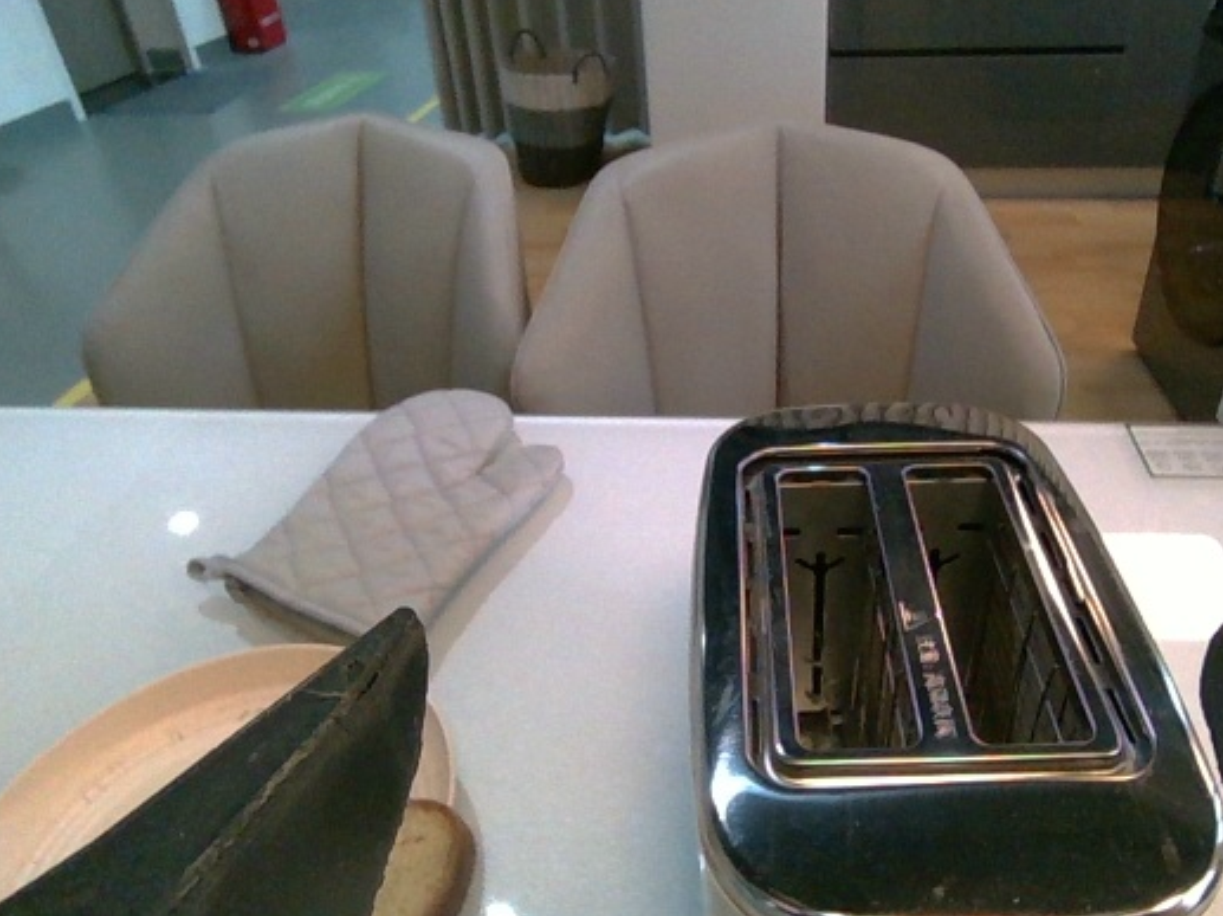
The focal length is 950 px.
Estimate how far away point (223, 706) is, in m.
0.513
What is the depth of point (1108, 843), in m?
0.252
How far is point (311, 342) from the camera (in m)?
1.016
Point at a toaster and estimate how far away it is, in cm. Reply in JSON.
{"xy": [954, 782], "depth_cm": 26.8}
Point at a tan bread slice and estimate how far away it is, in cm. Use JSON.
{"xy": [429, 874], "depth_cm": 38.9}
